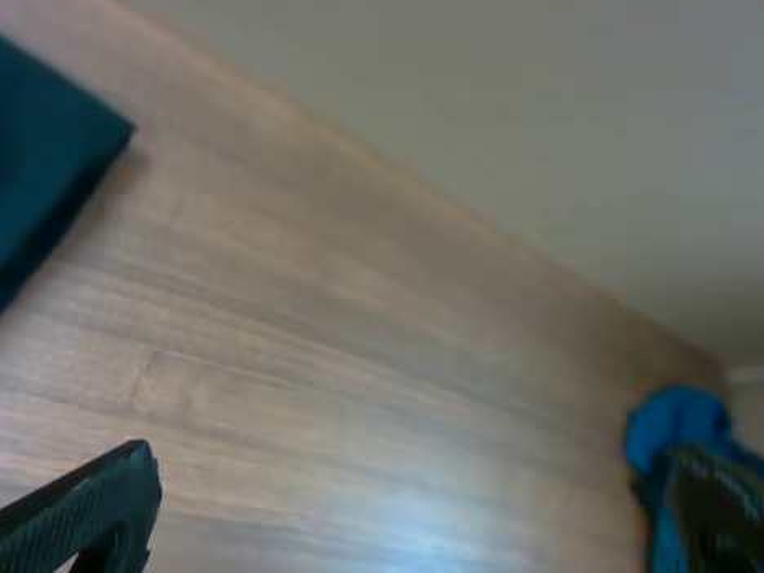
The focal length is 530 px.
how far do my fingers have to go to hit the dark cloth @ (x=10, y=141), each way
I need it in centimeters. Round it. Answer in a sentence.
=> Along the gripper's own axes, the dark cloth @ (x=10, y=141) is offset from the fingertips by 25 centimeters to the left, 1 centimeter up and 25 centimeters forward.
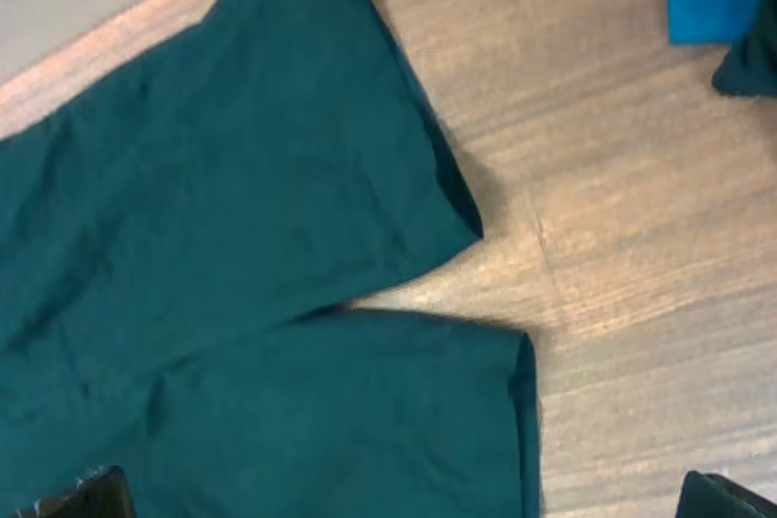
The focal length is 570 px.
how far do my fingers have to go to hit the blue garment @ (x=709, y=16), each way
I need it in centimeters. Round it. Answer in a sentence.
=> Along the gripper's own axes, the blue garment @ (x=709, y=16) is offset from the fingertips by 17 centimeters to the right, 8 centimeters up and 30 centimeters forward.
